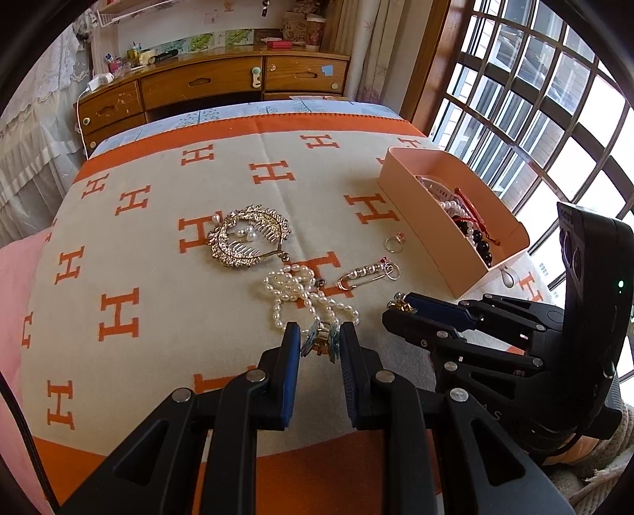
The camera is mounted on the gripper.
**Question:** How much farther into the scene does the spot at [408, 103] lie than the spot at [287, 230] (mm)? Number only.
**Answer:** 497

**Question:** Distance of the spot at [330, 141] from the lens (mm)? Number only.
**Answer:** 325

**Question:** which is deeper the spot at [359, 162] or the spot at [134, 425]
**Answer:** spot at [359, 162]

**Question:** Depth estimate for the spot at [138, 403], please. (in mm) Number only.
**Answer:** 120

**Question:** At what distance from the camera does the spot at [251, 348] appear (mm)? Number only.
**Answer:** 158

